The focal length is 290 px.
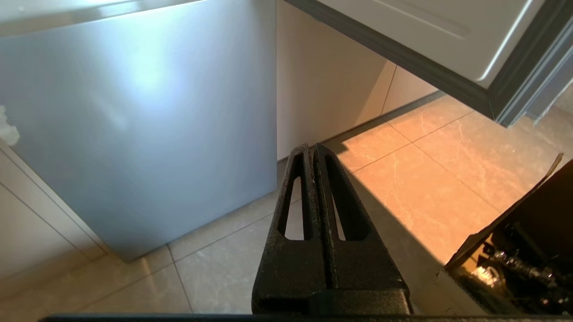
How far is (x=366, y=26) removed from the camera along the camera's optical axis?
0.43 m

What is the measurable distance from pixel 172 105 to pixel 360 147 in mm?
902

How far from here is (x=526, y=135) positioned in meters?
1.37

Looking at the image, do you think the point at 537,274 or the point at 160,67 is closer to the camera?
the point at 160,67

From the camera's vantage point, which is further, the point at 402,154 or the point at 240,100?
the point at 402,154

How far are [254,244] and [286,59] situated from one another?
63.0cm

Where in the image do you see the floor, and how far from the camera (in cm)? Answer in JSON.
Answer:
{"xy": [403, 179], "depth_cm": 120.4}

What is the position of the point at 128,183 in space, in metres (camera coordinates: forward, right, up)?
(0.743, -0.415, -0.053)

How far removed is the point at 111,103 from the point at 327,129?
799mm

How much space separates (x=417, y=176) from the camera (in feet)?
3.98

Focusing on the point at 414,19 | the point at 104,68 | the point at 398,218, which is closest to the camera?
the point at 414,19

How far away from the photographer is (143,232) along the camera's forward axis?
0.89 metres

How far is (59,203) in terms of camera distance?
763mm

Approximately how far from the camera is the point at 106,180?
0.70 metres

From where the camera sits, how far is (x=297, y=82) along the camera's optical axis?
92.1 centimetres

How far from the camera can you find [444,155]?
1.29m

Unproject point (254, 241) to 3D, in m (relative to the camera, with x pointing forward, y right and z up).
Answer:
(1.030, -0.122, -0.283)

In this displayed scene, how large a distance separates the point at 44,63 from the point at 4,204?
42.7cm
